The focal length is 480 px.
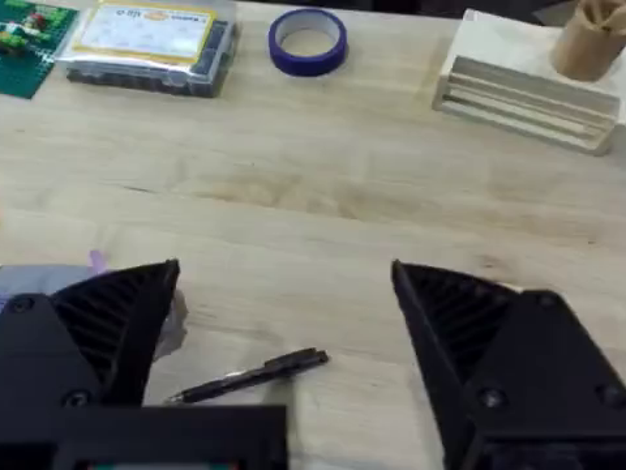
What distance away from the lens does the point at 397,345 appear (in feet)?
1.41

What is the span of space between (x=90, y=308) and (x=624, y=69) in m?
0.57

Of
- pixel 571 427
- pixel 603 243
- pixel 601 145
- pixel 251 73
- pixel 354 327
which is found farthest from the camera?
pixel 251 73

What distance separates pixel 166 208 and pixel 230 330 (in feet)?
0.50

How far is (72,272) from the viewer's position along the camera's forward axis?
1.282 ft

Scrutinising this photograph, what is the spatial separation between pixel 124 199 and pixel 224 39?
228 millimetres

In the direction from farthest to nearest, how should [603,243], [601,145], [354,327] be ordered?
[601,145]
[603,243]
[354,327]

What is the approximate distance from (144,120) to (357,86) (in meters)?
0.26

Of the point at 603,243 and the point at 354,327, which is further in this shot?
the point at 603,243

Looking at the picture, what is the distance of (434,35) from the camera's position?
2.012 feet

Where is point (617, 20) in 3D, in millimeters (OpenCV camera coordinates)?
(282, -200, 460)

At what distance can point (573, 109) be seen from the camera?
0.52 m

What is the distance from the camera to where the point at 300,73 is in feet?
1.89

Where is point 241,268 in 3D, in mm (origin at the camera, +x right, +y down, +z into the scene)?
(-70, 33, 462)

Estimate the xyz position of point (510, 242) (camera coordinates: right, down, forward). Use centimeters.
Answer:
(19.2, 0.7, 48.0)

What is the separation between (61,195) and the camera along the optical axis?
0.50 m

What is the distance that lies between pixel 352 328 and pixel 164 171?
26.3 cm

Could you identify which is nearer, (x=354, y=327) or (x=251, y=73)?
(x=354, y=327)

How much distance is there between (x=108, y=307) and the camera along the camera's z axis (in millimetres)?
145

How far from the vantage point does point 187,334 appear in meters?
0.43

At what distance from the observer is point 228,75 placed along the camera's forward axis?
581mm

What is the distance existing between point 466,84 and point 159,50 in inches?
13.86
